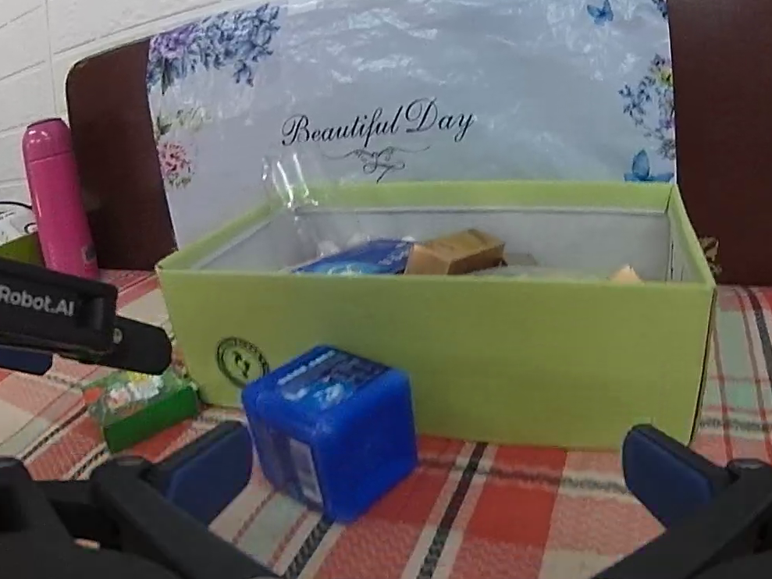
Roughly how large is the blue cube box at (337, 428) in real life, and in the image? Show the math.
True size ~ 7.1 cm
Opposite edges: (298, 357), (376, 499)
Apparent size = sqrt((376 - 298)**2 + (499 - 357)**2) = 162 px
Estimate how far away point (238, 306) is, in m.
0.283
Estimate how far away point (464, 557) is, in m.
0.209
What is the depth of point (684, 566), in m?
0.062
